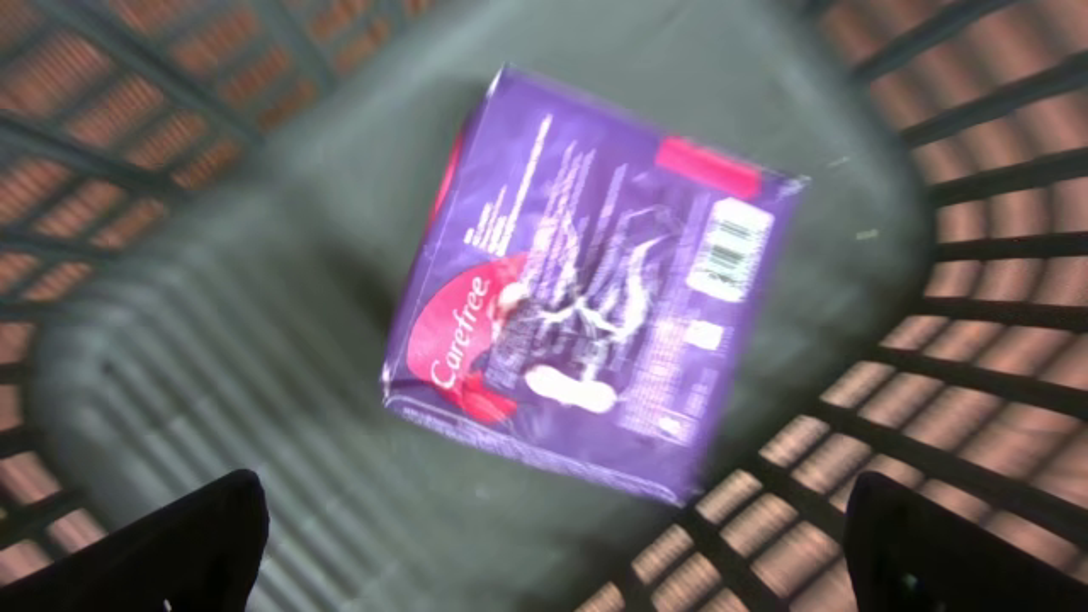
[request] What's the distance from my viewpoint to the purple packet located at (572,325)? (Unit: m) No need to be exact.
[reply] 0.19 m
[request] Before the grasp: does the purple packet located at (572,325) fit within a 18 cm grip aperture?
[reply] Yes
